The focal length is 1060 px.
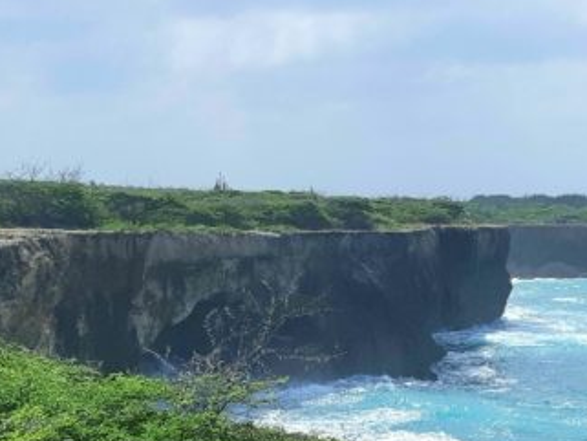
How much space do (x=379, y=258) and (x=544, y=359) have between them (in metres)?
9.39

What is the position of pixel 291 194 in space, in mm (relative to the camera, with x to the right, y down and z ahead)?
(92, -1410, 62087)

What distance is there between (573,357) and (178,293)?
17.2 m

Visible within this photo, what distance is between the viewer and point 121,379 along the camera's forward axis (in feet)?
52.0

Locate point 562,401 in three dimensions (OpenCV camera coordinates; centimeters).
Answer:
(882, 603, 3420)

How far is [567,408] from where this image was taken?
32768mm

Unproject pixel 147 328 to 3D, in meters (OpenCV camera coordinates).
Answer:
(-4.62, 3.61, 37.13)

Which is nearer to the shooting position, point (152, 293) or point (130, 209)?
point (152, 293)

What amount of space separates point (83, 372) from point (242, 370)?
152 inches

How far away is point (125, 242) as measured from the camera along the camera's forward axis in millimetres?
35267

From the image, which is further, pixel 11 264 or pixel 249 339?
pixel 249 339

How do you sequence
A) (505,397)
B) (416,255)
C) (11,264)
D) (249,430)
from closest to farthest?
(249,430), (11,264), (505,397), (416,255)

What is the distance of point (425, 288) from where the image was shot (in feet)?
177

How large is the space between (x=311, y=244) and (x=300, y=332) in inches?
148

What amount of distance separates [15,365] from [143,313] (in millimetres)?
20734

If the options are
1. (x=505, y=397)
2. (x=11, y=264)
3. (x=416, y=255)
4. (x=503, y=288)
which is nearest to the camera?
(x=11, y=264)

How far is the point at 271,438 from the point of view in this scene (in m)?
16.0

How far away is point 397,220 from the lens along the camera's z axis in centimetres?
6161

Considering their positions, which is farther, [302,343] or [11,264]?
[302,343]

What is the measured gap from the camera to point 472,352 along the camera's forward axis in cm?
5010

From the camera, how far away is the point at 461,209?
76628mm

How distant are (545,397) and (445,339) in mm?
20448

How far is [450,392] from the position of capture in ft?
125
